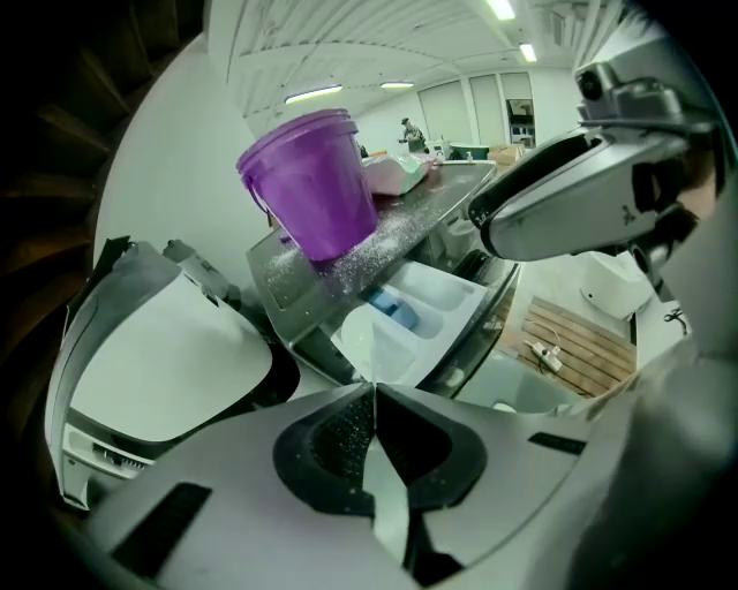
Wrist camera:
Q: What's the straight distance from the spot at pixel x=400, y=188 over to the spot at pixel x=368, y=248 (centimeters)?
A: Approximately 20.1 cm
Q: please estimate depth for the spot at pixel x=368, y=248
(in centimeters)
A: Approximately 22.2 cm
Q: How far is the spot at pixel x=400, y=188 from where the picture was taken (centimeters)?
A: Approximately 32.3 cm
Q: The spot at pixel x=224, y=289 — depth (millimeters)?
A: Approximately 834 mm
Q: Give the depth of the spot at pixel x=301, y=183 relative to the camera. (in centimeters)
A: Approximately 16.2 cm
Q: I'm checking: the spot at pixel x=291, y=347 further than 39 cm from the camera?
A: No
